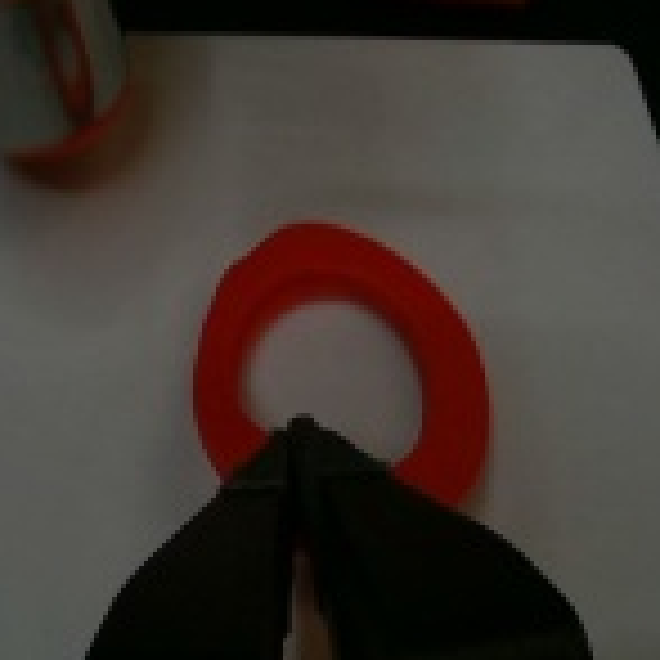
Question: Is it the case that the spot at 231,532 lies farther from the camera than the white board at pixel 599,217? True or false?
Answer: false

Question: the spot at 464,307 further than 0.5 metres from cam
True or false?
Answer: false

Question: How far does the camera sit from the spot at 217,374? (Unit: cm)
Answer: 18.5 centimetres

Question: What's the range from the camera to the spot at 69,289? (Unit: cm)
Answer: 20.7 centimetres

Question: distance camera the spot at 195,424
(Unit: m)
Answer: 0.188 metres

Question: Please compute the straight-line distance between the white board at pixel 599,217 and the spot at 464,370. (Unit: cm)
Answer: 7.9 centimetres

